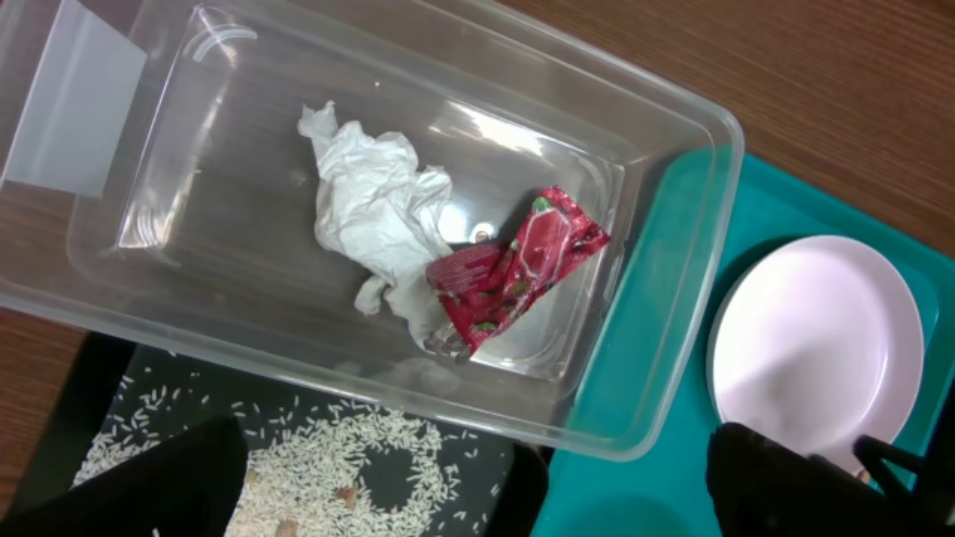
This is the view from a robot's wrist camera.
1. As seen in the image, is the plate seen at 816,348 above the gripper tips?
Yes.
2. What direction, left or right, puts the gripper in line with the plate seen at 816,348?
The plate seen at 816,348? right.
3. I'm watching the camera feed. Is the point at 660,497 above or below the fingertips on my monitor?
The point at 660,497 appears below the fingertips in the photo.
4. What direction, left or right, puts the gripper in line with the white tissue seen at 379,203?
The white tissue seen at 379,203? left.
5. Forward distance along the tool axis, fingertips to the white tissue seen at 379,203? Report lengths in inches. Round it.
It's 7 inches.
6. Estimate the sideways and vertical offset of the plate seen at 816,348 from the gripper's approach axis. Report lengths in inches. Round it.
To center the plate seen at 816,348 on the tool axis, the gripper moves 10 inches right and 6 inches down.
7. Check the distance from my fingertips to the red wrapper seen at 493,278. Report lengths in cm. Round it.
Around 20 centimeters to the red wrapper seen at 493,278.
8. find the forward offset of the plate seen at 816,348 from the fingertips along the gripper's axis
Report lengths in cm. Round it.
24 centimeters ahead.
